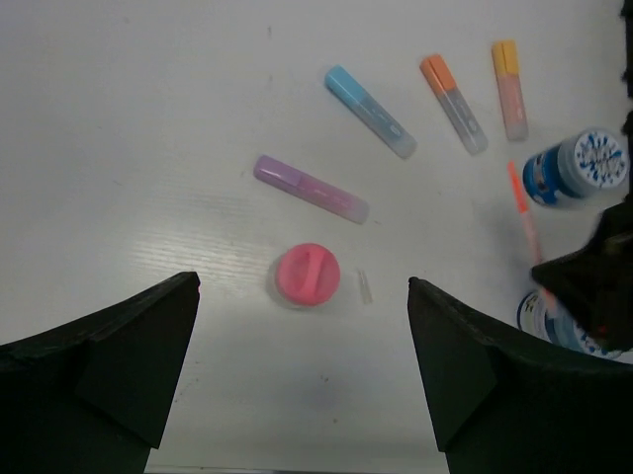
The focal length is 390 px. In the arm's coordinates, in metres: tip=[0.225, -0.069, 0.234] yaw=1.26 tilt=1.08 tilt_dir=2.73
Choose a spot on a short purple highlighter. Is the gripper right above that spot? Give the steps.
Short purple highlighter: at (287, 178)
Where the gripper would land: (267, 301)
Offset right in the picture ≈ 0.015 m
Offset up in the picture ≈ 0.115 m
Picture right, in the arm's axes = (cos(yaw), sin(yaw)) = (cos(1.26), sin(1.26)) = (0.306, 0.952)
Picture up, in the arm's axes = (-sin(yaw), cos(yaw)) = (-0.952, 0.306)
Move = offset right × picture right + offset up × picture up = 0.015 × (0.306, 0.952) + 0.115 × (-0.952, 0.306) = (-0.105, 0.049) m
Goal = tip + move = (0.225, -0.069) + (-0.105, 0.049) = (0.120, -0.020) m
Length of the move = √((-0.105)² + 0.049²) = 0.116 m
Lined up (within 0.02 m)? 0.116 ≥ 0.02, so no
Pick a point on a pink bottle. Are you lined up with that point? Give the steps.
Pink bottle: at (307, 276)
Where the gripper would land: (267, 301)
Offset right in the picture ≈ 0.017 m
Offset up in the picture ≈ 0.012 m
Picture right, in the arm's axes = (cos(yaw), sin(yaw)) = (cos(1.26), sin(1.26)) = (0.306, 0.952)
Picture up, in the arm's axes = (-sin(yaw), cos(yaw)) = (-0.952, 0.306)
Move = offset right × picture right + offset up × picture up = 0.017 × (0.306, 0.952) + 0.012 × (-0.952, 0.306) = (-0.006, 0.020) m
Goal = tip + move = (0.225, -0.069) + (-0.006, 0.020) = (0.219, -0.049) m
Length of the move = √((-0.006)² + 0.020²) = 0.021 m
Lined up (within 0.02 m)? 0.021 ≥ 0.02, so no
